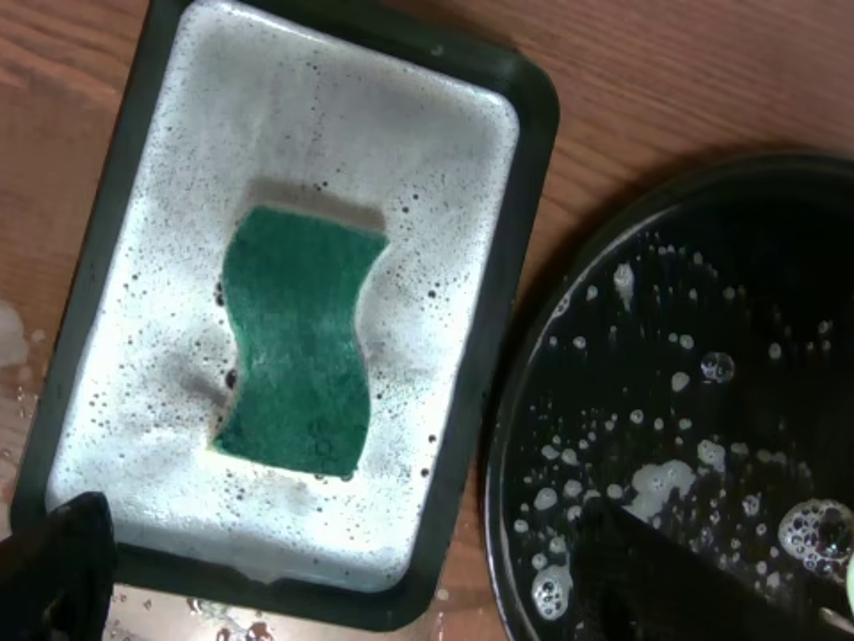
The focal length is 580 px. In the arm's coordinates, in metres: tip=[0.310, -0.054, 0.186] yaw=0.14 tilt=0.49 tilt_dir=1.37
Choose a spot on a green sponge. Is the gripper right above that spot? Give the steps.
Green sponge: at (296, 339)
Going straight down, the gripper lands at: (274, 399)
Error right in the image ≈ 0.009 m
Error up in the image ≈ 0.027 m
Image right, in the arm's axes = (cos(yaw), sin(yaw)) = (cos(0.14), sin(0.14)) = (0.990, 0.140)
Image up, in the arm's axes = (-sin(yaw), cos(yaw)) = (-0.140, 0.990)
Move = error right × image right + error up × image up = 0.009 × (0.990, 0.140) + 0.027 × (-0.140, 0.990) = (0.005, 0.028) m
Target = tip + move = (0.310, -0.054) + (0.005, 0.028) = (0.315, -0.026) m
Length of the move = √(0.005² + 0.028²) = 0.028 m
Lined up (within 0.02 m)? 0.028 ≥ 0.02, so no
